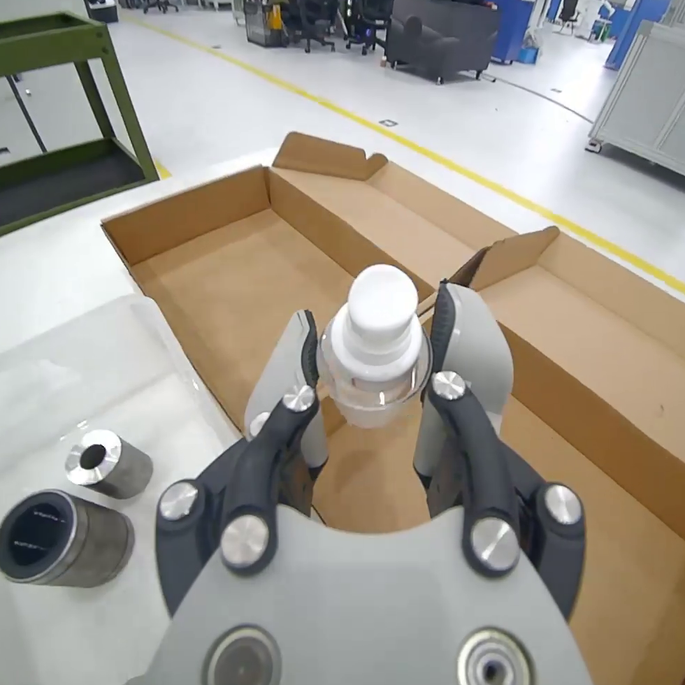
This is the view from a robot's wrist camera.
<question>Before the grasp: does the steel bushing seen at (107, 463) fit within a 65 millimeters grip aperture? Yes or no?</question>
<answer>yes</answer>
<question>The steel bushing seen at (107, 463) — real length? Use a full sentence.</question>
<answer>In the real world, the longest dimension of the steel bushing seen at (107, 463) is about 60 millimeters.</answer>
